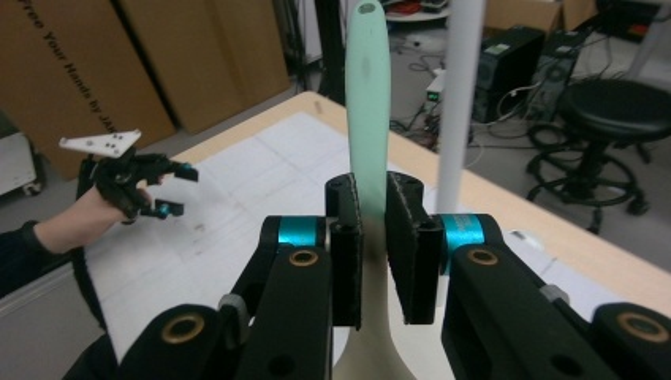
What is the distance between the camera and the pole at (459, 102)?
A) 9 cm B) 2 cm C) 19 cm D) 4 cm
C
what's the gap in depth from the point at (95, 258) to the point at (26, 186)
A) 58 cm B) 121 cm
B
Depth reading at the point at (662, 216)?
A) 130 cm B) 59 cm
A
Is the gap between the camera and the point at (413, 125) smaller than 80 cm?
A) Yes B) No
B
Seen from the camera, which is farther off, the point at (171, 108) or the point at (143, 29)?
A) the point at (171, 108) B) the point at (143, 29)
A
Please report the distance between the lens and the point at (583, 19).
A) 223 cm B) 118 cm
A
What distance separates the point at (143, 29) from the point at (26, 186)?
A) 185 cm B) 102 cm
B
